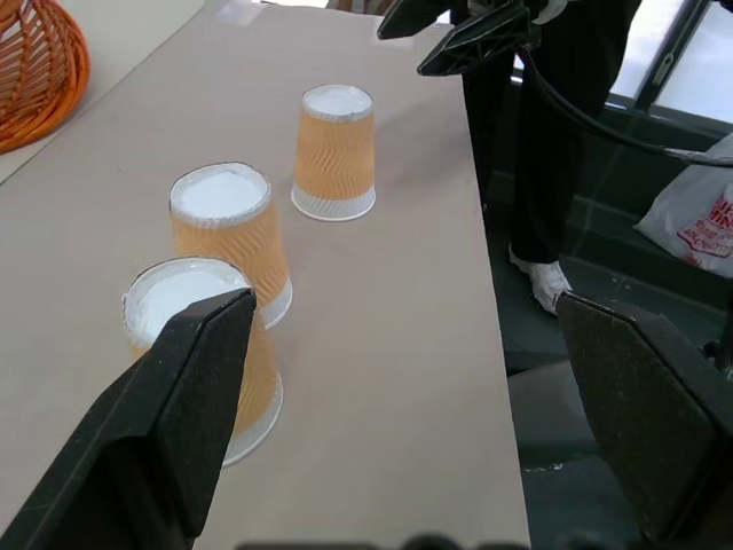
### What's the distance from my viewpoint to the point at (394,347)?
11 in

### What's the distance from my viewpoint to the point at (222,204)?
9 in

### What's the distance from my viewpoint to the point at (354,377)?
10 in

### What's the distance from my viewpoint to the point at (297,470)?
9 in

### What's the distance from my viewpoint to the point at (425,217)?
14 in

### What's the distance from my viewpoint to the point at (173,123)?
17 in

